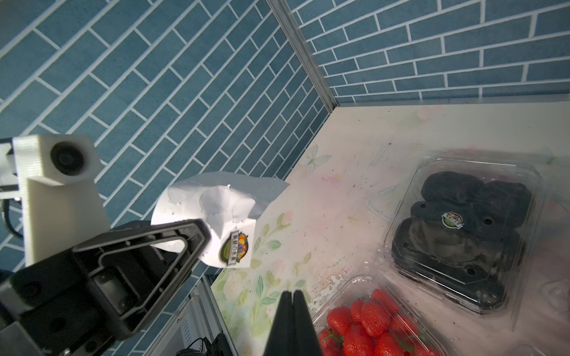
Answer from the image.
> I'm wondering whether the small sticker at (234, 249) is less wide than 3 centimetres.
yes
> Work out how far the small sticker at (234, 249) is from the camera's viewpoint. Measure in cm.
12.1 centimetres
